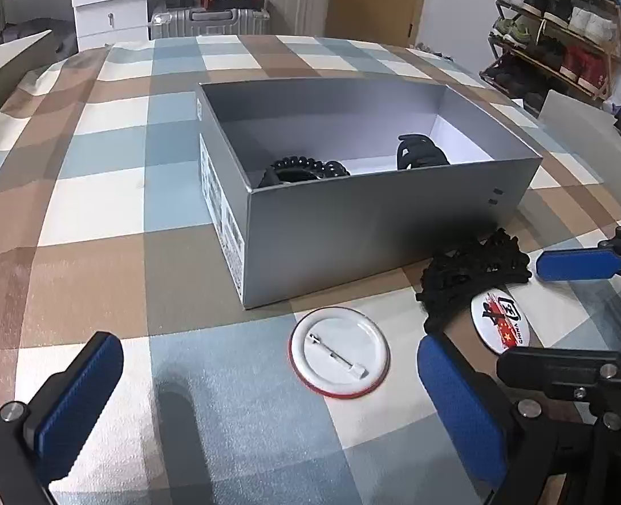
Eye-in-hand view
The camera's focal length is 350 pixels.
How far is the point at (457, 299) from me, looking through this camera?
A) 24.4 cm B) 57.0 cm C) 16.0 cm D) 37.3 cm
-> C
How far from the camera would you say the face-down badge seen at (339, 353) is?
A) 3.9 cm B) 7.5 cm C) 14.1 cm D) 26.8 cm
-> C
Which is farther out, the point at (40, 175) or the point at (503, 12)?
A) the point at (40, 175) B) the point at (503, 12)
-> B
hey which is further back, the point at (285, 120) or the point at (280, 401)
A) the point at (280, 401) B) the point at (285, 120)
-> B
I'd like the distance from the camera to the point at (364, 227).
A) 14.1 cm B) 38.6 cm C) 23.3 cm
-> A
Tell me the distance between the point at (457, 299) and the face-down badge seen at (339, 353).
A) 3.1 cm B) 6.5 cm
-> B
